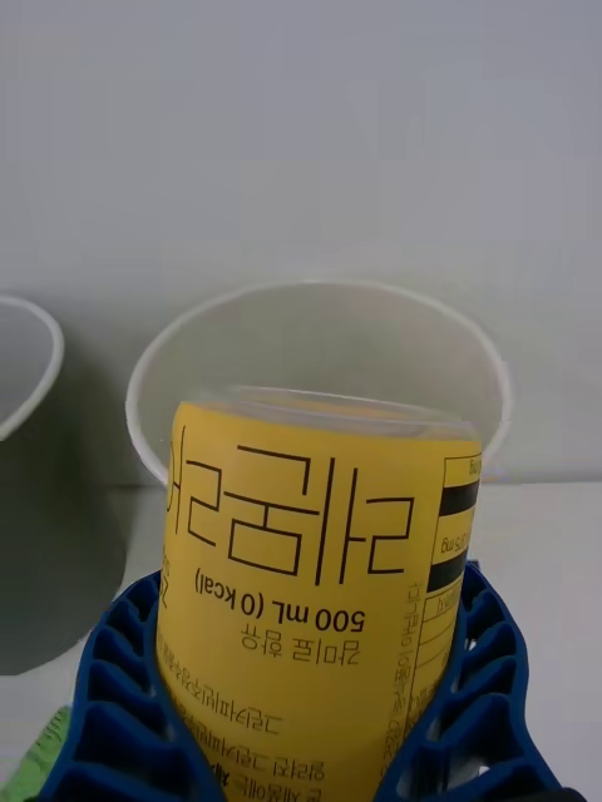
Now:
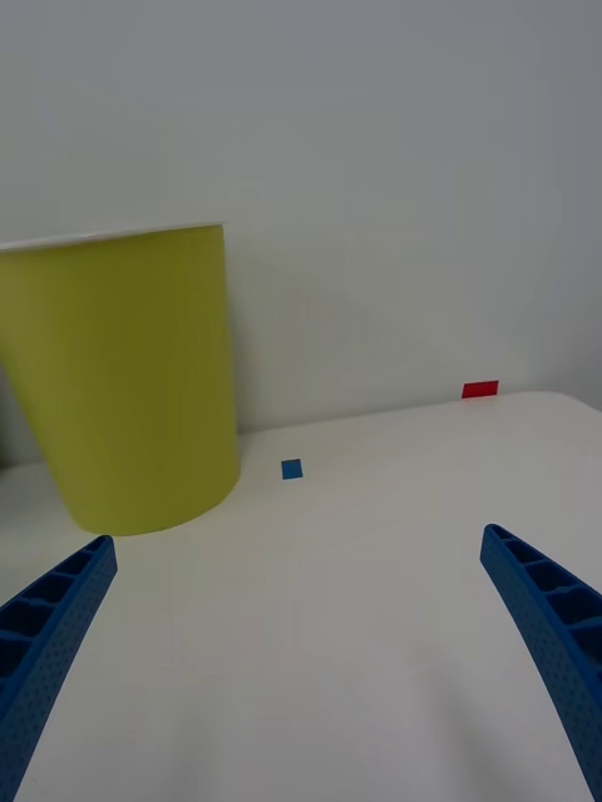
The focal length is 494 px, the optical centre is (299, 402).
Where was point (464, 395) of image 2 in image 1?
out of view
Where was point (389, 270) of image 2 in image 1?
out of view
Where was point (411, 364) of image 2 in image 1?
out of view
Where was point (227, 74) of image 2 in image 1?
[534, 57]
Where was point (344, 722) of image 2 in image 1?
out of view
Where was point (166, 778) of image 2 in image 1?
out of view
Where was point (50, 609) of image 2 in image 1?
on the gripper
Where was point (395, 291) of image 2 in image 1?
out of view
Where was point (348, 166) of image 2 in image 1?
out of view
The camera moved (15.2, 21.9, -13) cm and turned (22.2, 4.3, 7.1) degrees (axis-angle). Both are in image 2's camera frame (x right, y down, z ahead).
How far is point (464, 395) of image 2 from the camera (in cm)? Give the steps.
In image 1: out of view, so can't triangulate
Depth ≈ 59.9 cm
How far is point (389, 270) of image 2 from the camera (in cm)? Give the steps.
In image 1: out of view, so can't triangulate
Depth ≈ 53.1 cm
